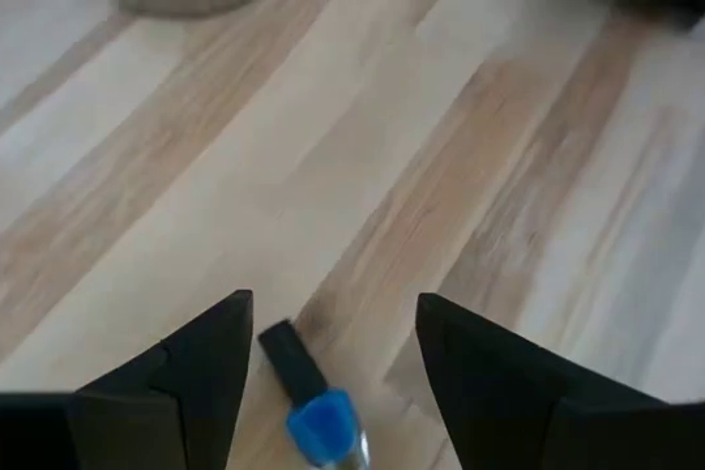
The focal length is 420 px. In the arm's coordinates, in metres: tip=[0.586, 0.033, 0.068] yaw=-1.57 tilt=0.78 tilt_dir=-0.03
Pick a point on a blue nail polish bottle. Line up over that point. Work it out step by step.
Blue nail polish bottle: at (315, 405)
Spot straight below the gripper: (314, 352)
Error right in the picture: about -0.001 m
Error up in the picture: about -0.021 m
Picture right, in the arm's axes = (cos(yaw), sin(yaw)) = (cos(-1.57), sin(-1.57)) = (0.001, -1.000)
Picture up, in the arm's axes = (-sin(yaw), cos(yaw)) = (1.000, 0.001)
Move = error right * picture right + error up * picture up = -0.001 * (0.001, -1.000) + (-0.021) * (1.000, 0.001) = (-0.021, 0.001) m
Goal = tip + move = (0.586, 0.033) + (-0.021, 0.001) = (0.565, 0.034) m
Distance to move = sqrt((-0.021)^2 + 0.001^2) = 0.021 m
Already lined up (within 0.02 m)? 0.021 >= 0.02, so no
